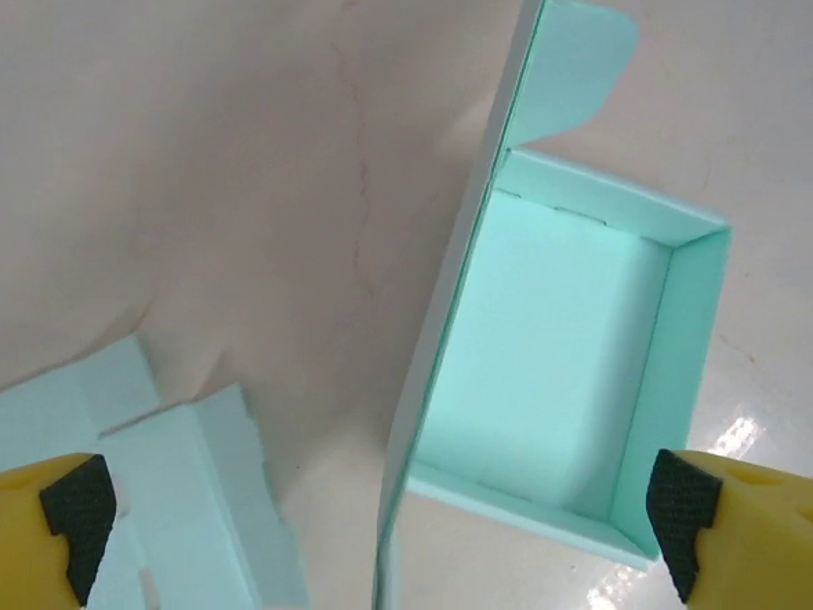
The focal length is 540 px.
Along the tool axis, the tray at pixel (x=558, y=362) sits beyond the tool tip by 0.15 metres.
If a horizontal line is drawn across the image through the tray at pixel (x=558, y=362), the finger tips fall below it.
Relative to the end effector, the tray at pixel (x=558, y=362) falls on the right.
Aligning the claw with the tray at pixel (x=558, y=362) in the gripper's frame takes 0.09 metres to the right and 0.08 metres down.
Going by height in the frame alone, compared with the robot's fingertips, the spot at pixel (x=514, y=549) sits lower.
